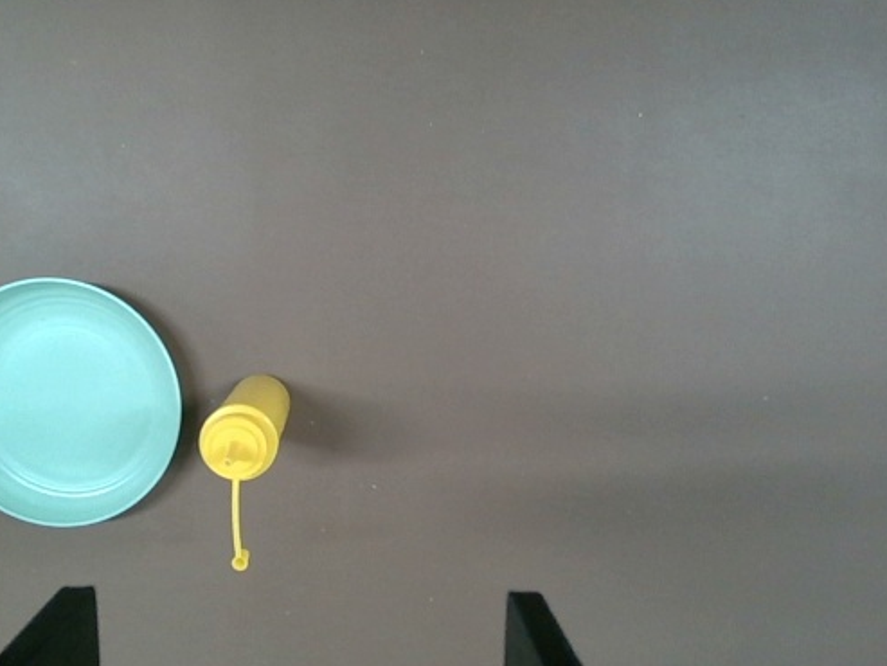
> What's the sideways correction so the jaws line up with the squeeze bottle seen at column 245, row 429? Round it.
Left: 0.05 metres
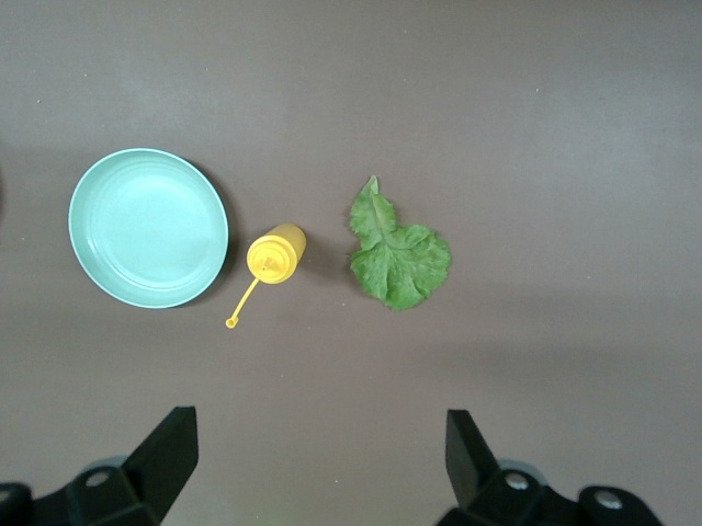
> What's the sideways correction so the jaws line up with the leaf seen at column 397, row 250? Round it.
Right: 0.07 metres
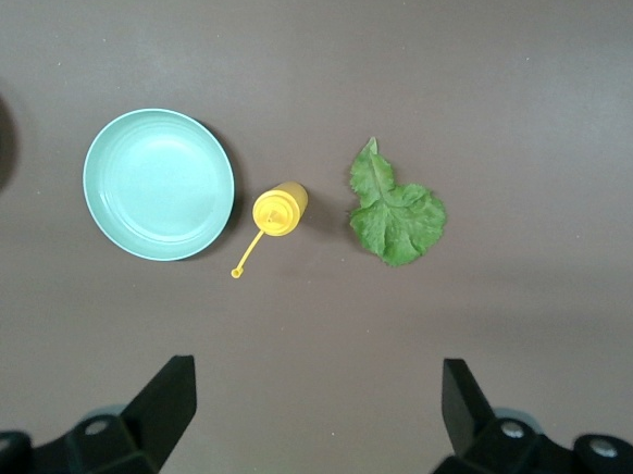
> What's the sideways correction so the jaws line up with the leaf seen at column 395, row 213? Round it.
Right: 0.07 metres
